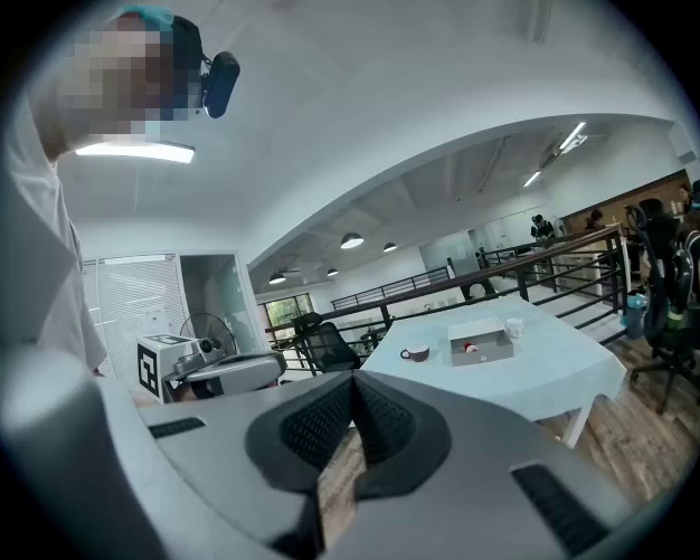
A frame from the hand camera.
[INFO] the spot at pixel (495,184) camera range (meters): 4.26
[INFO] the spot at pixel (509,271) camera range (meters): 1.07
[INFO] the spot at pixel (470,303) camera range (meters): 1.27
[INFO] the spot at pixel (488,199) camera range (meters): 4.81
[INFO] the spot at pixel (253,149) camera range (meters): 1.95
